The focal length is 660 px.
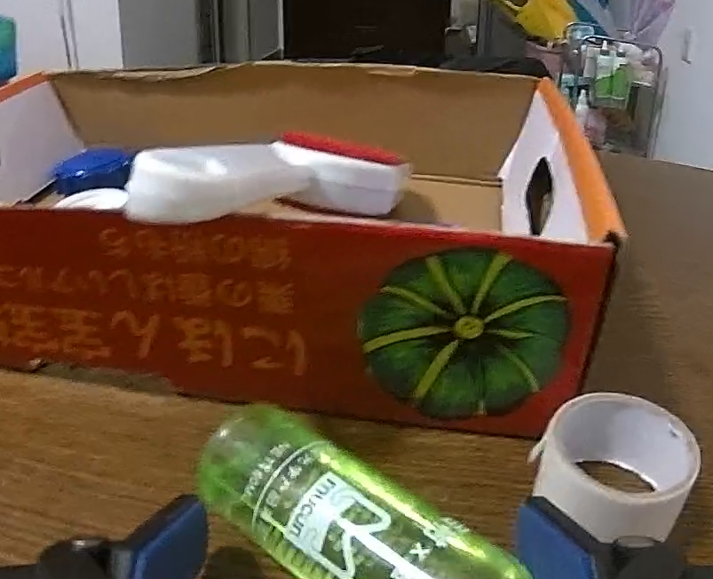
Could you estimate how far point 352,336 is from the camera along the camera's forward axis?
0.188 meters

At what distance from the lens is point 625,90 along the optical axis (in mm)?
1624

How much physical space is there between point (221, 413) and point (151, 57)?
291.5cm

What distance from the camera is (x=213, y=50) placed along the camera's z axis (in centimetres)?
350.4

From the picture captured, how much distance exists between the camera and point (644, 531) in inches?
5.94

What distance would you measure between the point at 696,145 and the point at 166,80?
1377mm

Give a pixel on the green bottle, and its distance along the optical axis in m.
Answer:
(362, 537), 0.130 m

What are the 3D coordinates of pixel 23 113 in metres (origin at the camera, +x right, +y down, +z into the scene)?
(-0.208, -0.115, 0.368)

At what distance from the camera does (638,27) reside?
1935 mm

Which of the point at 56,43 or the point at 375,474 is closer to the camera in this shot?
the point at 375,474

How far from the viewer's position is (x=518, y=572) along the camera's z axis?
0.124m

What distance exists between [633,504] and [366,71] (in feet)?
0.948

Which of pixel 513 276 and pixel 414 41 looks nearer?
pixel 513 276

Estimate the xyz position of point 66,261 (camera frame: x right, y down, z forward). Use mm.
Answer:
(-89, -10, 190)

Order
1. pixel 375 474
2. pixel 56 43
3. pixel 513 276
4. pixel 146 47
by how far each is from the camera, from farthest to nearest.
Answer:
pixel 146 47 > pixel 56 43 > pixel 513 276 > pixel 375 474

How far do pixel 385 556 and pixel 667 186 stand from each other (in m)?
0.376

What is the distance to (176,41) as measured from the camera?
3.001 metres

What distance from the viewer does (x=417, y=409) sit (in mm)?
199
